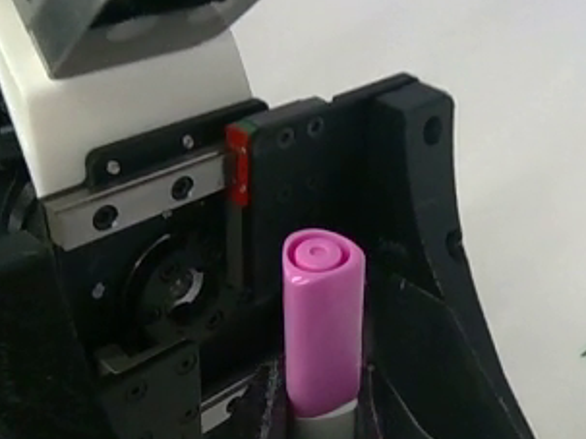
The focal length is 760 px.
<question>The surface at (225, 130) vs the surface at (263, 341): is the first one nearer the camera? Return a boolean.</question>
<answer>True</answer>
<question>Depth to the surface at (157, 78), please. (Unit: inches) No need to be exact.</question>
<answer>7</answer>
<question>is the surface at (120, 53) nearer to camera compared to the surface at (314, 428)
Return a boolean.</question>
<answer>False</answer>
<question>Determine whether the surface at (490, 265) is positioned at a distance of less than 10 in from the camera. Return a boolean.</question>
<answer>False</answer>
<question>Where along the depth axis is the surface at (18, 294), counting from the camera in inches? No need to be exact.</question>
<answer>5</answer>
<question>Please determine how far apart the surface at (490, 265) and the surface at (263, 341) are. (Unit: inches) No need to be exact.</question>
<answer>12</answer>
